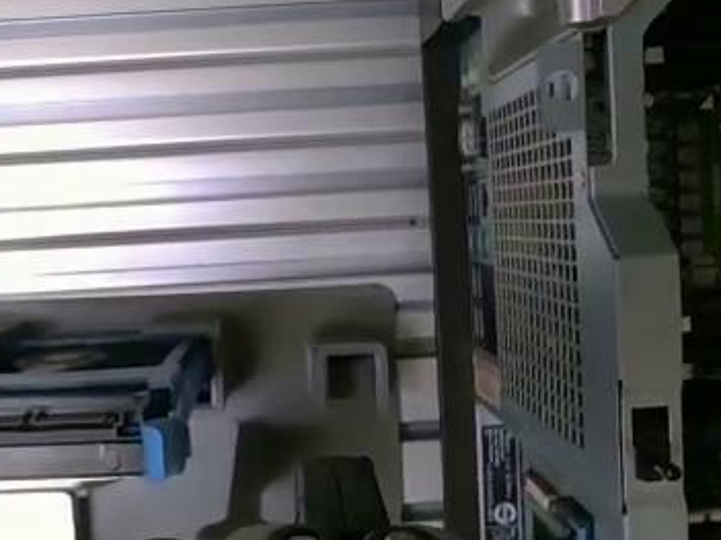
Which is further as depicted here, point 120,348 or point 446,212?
point 446,212

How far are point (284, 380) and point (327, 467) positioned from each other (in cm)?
21.3

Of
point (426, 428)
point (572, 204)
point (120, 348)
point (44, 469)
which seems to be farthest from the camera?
point (426, 428)

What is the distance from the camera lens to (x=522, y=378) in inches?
11.88

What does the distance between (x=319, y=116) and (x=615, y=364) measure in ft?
0.654

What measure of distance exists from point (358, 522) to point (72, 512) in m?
0.262

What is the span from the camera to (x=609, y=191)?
230mm

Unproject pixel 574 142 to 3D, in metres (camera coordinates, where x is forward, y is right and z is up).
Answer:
(0.236, 0.060, 0.036)

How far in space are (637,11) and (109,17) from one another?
0.774ft

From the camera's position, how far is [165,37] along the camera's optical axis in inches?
14.31

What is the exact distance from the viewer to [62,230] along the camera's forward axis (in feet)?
1.193

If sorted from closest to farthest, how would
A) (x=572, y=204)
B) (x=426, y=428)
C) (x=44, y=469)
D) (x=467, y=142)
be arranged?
(x=44, y=469) → (x=572, y=204) → (x=467, y=142) → (x=426, y=428)

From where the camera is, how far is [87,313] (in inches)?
14.33

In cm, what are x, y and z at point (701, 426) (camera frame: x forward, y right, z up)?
(38.0, 15.2, -7.0)

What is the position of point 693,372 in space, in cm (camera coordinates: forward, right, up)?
(36.5, 14.2, -4.4)

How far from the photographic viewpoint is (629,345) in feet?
0.716

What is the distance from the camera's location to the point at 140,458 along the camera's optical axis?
0.727 ft

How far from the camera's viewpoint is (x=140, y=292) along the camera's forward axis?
0.370m

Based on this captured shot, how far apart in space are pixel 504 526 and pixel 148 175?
0.227 m

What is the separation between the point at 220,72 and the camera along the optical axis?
0.367 m

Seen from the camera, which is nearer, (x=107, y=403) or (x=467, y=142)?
(x=107, y=403)

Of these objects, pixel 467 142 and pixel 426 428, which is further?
pixel 426 428

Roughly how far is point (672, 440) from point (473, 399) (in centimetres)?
15.3
